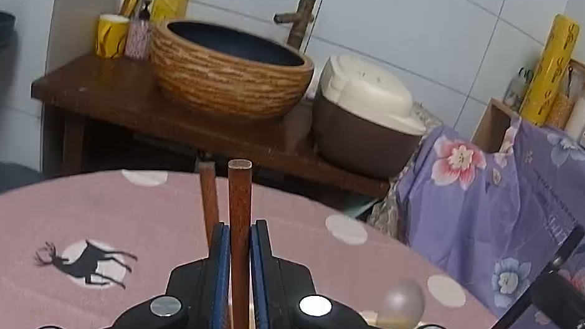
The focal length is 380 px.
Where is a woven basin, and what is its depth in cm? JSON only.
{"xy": [220, 70], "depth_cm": 72.5}
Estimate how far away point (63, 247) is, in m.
0.38
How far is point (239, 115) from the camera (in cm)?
78.8
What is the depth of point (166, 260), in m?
0.41
